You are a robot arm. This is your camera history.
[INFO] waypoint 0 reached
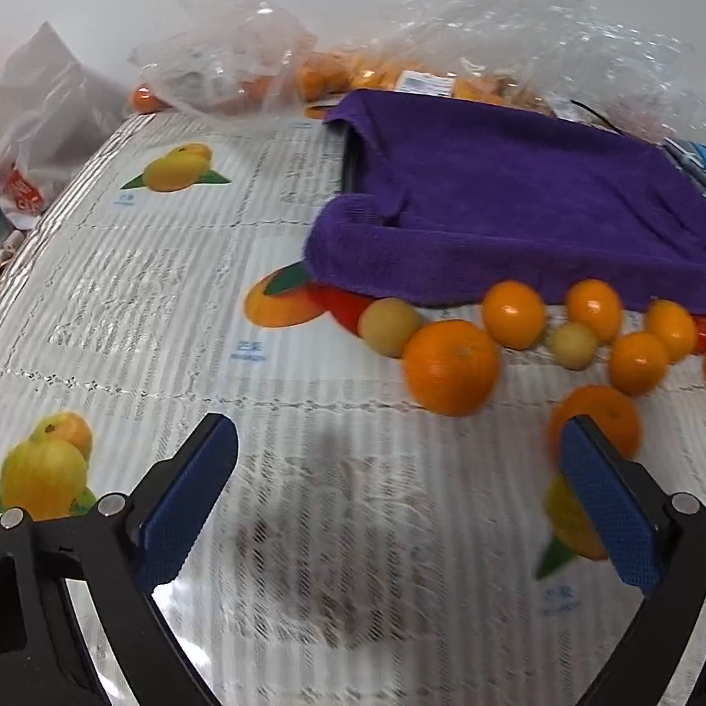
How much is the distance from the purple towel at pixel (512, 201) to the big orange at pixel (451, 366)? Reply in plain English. Estimated: 0.175 metres.
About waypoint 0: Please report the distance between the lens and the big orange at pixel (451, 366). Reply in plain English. I'd estimate 0.154 metres.
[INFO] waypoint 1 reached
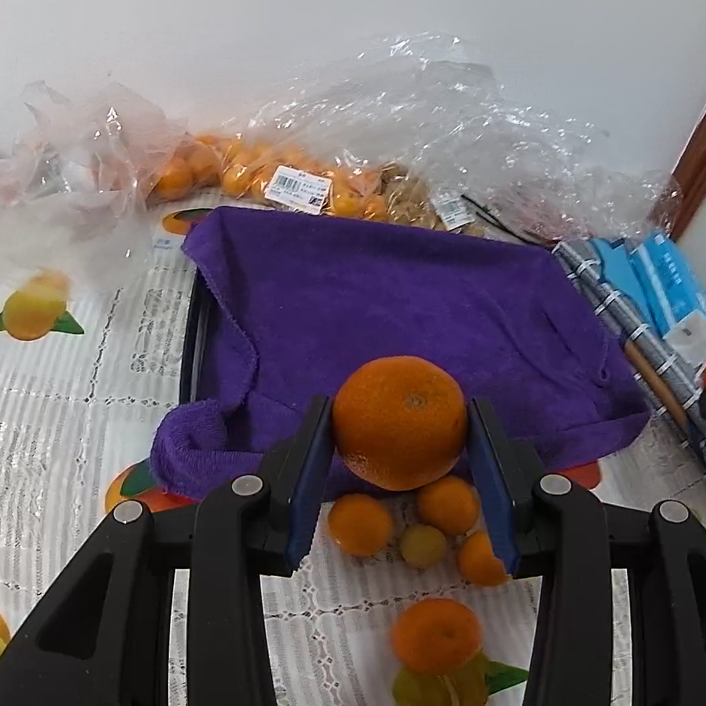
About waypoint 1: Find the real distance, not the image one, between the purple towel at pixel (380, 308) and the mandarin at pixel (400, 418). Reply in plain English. I get 0.212 metres.
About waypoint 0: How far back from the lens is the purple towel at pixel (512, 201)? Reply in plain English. 0.284 metres from the camera.
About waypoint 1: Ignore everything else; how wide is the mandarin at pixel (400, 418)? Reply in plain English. It measures about 0.036 metres.
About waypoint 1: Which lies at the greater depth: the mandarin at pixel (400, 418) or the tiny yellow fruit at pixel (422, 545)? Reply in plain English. Looks like the tiny yellow fruit.
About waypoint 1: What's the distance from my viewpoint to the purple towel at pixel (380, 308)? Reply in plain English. Its depth is about 0.312 metres.
